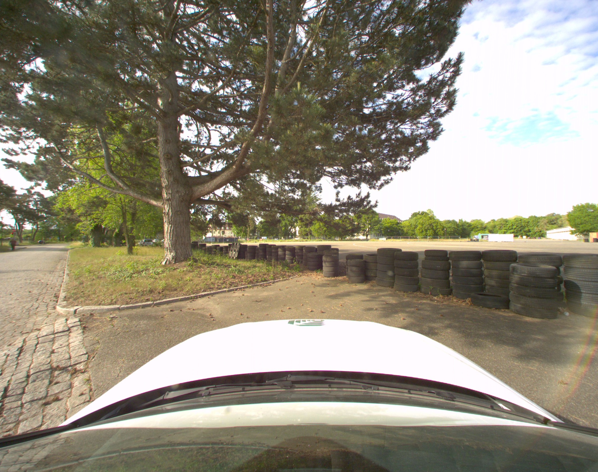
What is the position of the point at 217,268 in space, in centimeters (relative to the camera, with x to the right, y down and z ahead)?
(-318, 124, 828)

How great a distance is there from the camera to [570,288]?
4.31 meters

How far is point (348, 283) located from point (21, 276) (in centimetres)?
1383

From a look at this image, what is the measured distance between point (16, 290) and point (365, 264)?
437 inches

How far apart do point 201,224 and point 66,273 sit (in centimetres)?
718

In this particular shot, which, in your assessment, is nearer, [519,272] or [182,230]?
[519,272]

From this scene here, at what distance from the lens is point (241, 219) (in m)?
15.3

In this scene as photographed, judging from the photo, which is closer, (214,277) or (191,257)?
(214,277)

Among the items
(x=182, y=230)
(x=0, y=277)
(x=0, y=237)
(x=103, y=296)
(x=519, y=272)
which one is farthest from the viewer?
(x=0, y=237)

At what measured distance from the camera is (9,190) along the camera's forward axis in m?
62.6

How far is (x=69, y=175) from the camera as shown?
506 inches

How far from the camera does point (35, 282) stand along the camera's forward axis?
324 inches

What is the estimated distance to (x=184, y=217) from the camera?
896cm

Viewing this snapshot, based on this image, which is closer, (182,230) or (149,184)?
(182,230)

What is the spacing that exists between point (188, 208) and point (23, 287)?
5.72m

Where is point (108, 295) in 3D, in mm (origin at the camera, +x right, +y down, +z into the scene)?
(-4650, 1430, 5331)

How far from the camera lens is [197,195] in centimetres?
913

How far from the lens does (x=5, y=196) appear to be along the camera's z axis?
194ft

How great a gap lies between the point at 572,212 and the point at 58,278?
125185mm

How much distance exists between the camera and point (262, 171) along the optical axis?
391 cm

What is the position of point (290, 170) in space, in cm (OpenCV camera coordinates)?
(-22, -110, 387)

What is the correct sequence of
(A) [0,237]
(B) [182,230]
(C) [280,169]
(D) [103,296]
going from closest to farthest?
(C) [280,169], (D) [103,296], (B) [182,230], (A) [0,237]

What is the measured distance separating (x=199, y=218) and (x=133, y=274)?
26.9ft
